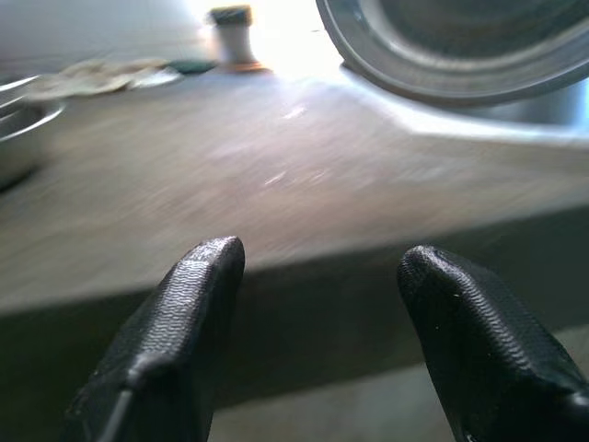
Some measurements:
Looking at this photo, what's the depth of the surface at (486, 425), in centimetres? Round it. Format: JSON
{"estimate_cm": 6}
How far is the surface at (427, 336) from me, looking through this camera, in centimetres? Round it. Format: JSON
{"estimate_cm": 9}
camera-to-surface at (156, 180) minus camera-to-surface at (431, 330), in centimetres? Round it. Format: JSON
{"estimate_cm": 12}
